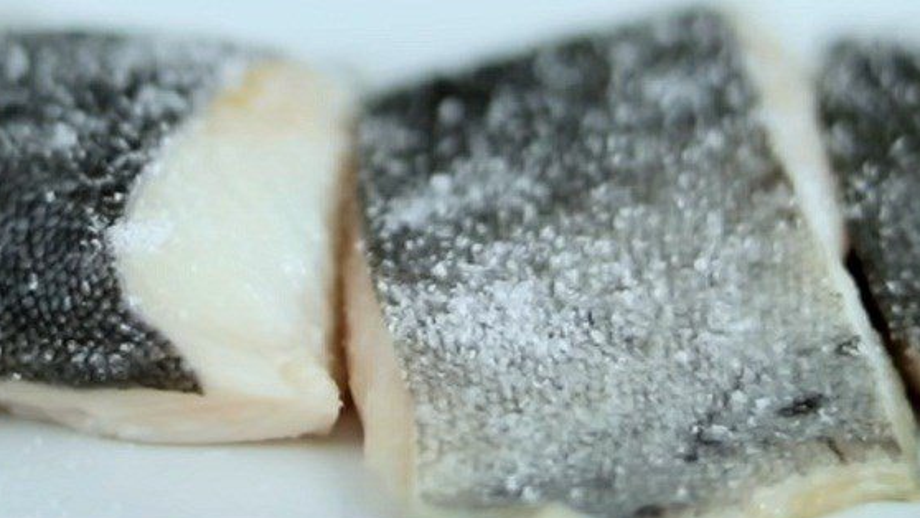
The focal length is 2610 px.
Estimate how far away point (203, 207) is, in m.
0.346
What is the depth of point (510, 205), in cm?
35.0
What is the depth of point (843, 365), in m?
0.328
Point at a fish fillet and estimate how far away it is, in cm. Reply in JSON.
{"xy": [614, 292], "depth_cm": 33.6}
